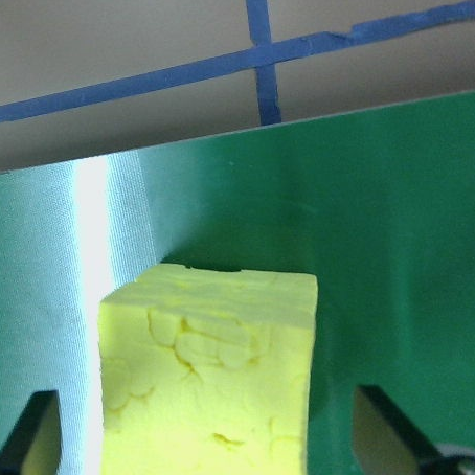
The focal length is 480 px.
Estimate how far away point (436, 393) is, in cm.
16.7
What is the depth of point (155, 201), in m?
0.19
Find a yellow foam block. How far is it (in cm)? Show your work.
Position in the image: (204, 349)
Edge pixels: (102, 369), (310, 369)
Span in pixels = 310 - 102 = 208 px
Physical span ≈ 6.0 cm
Depth = focal length * physical span / span in pixels = 480 * 6.0 / 208 = 13.8 cm
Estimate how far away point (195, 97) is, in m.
0.25
